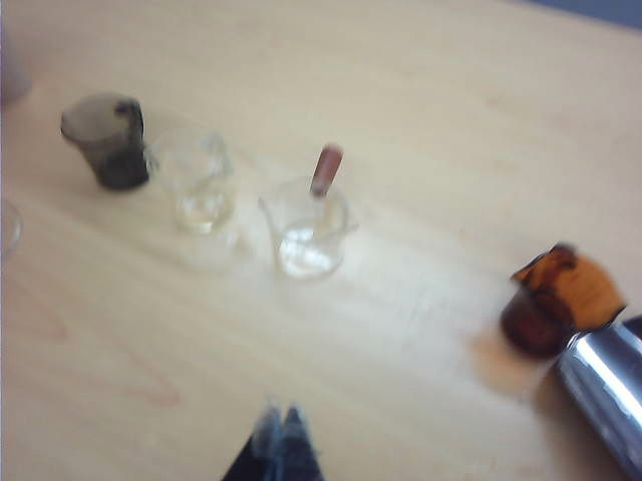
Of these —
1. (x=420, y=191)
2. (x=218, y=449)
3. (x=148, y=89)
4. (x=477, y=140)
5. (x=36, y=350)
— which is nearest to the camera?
(x=218, y=449)

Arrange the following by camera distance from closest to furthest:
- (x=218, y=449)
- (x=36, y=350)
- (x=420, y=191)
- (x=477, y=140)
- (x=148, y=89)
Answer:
1. (x=218, y=449)
2. (x=36, y=350)
3. (x=420, y=191)
4. (x=477, y=140)
5. (x=148, y=89)

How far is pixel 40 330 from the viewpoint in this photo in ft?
1.126

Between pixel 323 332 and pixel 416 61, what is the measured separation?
0.331m

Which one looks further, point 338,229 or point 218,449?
point 338,229

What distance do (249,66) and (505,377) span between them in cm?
40.0

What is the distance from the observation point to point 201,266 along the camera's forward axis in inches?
14.71

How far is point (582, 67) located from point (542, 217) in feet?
0.725

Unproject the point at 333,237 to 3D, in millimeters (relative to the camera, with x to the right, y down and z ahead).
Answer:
(6, -1, 389)

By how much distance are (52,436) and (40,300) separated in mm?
107

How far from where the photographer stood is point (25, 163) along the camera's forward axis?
0.430 metres

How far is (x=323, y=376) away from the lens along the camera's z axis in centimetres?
32.6

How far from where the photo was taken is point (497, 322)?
0.350m

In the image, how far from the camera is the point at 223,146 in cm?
44.3

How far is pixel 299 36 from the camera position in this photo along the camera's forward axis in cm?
53.1

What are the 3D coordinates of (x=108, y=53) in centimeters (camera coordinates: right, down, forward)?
(-24.4, -20.8, 51.3)

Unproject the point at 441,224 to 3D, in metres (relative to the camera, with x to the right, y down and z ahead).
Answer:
(0.100, -0.012, 0.397)

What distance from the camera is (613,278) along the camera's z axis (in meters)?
0.371

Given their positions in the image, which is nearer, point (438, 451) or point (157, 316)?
point (438, 451)

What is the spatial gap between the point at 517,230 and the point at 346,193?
5.94 inches

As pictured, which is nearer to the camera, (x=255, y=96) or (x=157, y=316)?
(x=157, y=316)

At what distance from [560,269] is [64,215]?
401mm

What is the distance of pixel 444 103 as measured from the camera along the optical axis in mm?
475
